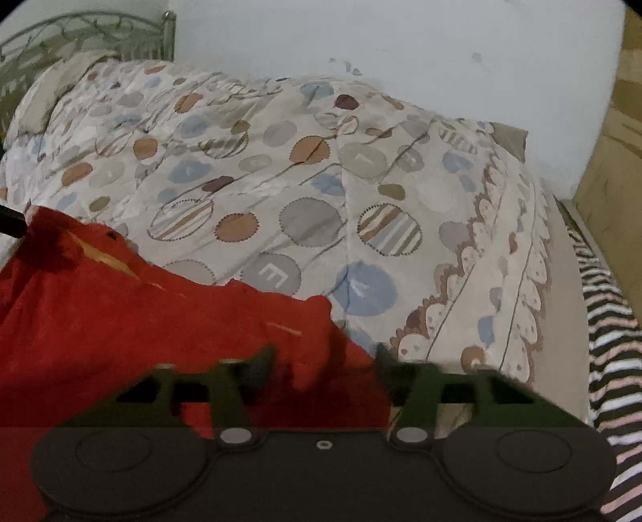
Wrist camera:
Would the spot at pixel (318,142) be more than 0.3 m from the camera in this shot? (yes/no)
Yes

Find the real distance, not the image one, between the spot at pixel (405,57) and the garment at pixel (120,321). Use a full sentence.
The spot at pixel (405,57) and the garment at pixel (120,321) sit about 1.310 m from each other.

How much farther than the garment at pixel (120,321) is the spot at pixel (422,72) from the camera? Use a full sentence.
How much farther the spot at pixel (422,72) is than the garment at pixel (120,321) from the camera: 0.784 m.

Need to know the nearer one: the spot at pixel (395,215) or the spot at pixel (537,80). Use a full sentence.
Between the spot at pixel (537,80) and the spot at pixel (395,215), the nearer to the camera turns out to be the spot at pixel (395,215).

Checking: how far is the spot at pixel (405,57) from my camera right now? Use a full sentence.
The spot at pixel (405,57) is at a depth of 0.960 m.

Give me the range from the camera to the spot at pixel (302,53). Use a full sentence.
The image puts the spot at pixel (302,53) at a depth of 1.107 m.

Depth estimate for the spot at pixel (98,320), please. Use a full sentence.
The spot at pixel (98,320) has a depth from the camera of 0.187 m.

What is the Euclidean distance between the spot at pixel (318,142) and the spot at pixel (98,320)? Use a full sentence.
Measured point to point, the spot at pixel (318,142) and the spot at pixel (98,320) are 0.365 m apart.

